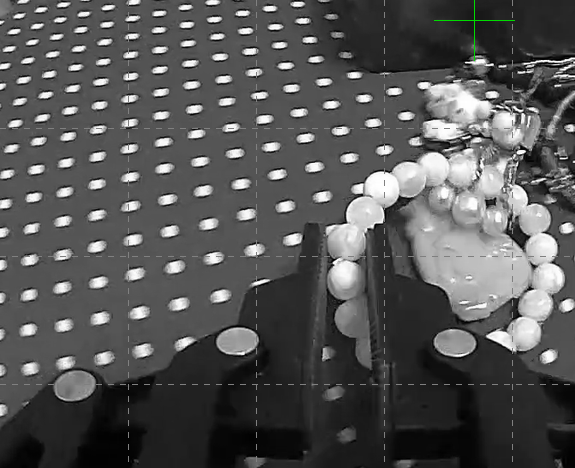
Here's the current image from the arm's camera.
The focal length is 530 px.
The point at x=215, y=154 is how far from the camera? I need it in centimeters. Roughly 17.1 cm.
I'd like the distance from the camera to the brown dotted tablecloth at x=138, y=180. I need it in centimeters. Roughly 16.6 cm.
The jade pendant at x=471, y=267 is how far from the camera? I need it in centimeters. Roughly 13.8 cm.
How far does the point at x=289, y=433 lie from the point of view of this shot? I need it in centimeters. Roughly 6.9 cm.
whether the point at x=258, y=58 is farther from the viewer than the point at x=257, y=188 Yep.
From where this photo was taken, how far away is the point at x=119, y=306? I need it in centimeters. Roughly 14.6 cm.
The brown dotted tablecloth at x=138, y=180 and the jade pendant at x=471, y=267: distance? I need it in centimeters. Roughly 10.5 cm.
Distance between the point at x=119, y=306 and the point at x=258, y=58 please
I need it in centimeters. Roughly 10.5 cm.
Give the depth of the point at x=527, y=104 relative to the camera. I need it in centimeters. Roughly 17.2 cm.
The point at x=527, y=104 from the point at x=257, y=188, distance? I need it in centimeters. Roughly 10.0 cm.
